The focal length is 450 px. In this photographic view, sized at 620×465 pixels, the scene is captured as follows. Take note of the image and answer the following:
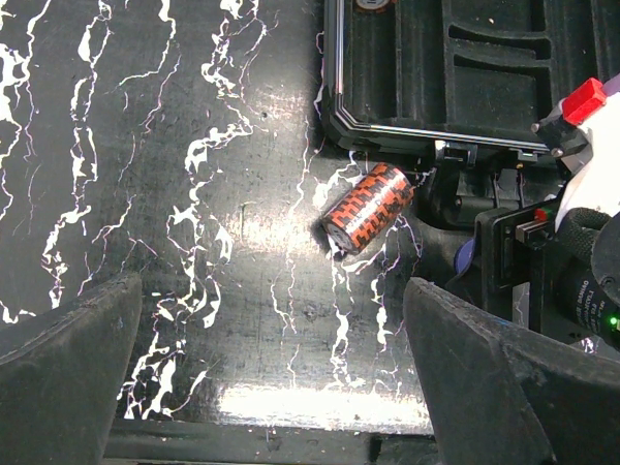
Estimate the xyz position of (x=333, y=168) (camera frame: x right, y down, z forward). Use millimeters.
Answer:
(19, -53, 379)

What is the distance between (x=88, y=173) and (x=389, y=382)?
0.289 metres

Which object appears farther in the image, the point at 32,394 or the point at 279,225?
the point at 279,225

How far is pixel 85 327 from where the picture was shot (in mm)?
103

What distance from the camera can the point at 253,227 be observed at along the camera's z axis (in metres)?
0.356

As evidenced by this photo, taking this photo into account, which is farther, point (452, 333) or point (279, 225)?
point (279, 225)

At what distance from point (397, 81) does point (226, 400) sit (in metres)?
0.289

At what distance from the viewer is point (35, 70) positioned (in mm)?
334

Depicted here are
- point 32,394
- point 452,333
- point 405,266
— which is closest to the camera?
point 32,394

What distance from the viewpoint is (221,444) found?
337mm

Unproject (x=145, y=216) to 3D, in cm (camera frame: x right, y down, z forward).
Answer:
(-12.8, -1.2, 33.8)

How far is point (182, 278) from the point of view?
337 mm

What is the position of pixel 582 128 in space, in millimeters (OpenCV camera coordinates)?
(146, -56, 250)

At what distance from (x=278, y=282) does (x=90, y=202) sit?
15.8 centimetres

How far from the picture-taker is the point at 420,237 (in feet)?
1.273

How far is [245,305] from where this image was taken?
0.345 m

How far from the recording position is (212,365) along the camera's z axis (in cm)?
33.3

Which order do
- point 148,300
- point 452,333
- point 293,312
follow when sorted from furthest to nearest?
point 293,312 > point 148,300 > point 452,333

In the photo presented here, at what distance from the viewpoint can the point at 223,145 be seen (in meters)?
0.361

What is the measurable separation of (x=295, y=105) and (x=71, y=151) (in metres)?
0.184

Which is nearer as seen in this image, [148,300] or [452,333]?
[452,333]

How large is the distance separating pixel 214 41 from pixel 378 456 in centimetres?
36.5

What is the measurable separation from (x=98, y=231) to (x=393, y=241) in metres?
0.236
